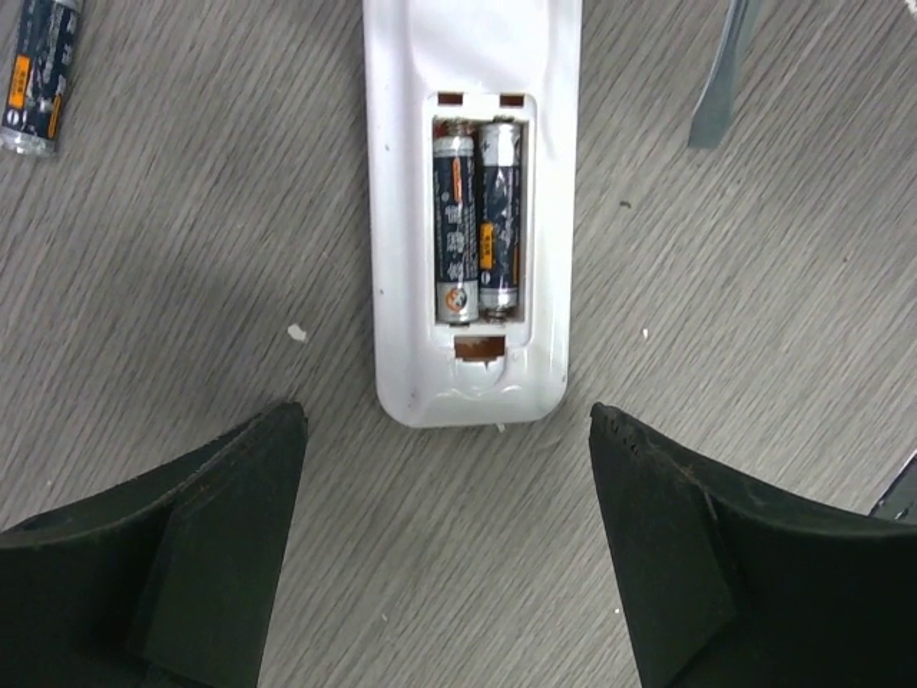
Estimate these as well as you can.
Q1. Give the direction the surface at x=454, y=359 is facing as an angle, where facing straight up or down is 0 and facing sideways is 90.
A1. ~4°

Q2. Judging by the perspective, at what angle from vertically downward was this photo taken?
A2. ~15°

